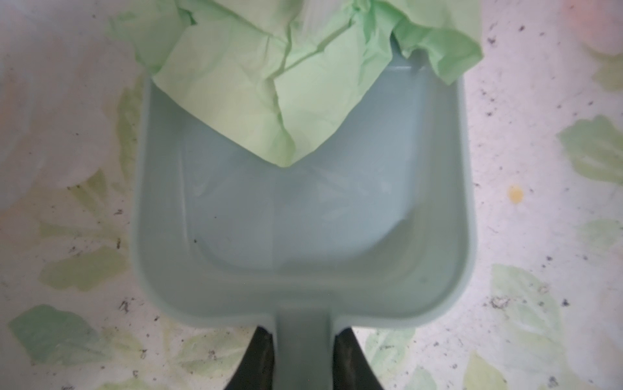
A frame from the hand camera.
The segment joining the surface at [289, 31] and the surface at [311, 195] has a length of 59 mm.
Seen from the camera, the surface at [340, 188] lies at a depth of 100 mm.
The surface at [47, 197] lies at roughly 110 mm from the camera.
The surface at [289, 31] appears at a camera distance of 75 mm.
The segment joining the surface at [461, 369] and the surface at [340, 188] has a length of 111 mm.
